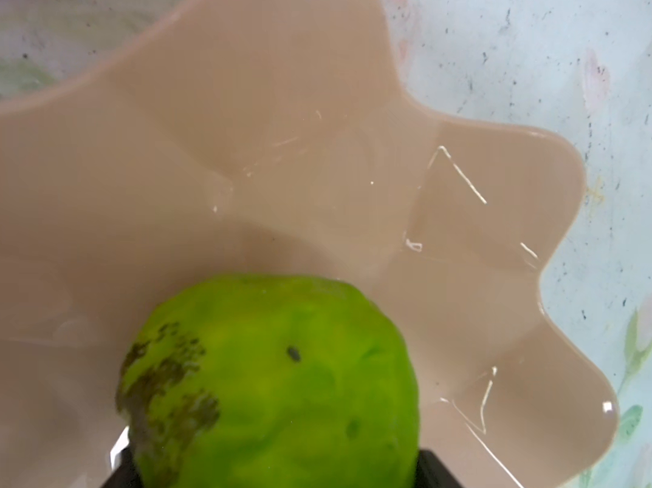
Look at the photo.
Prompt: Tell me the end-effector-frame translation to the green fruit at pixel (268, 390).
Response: 0.0 in to the left / 1.2 in up / 0.3 in back.

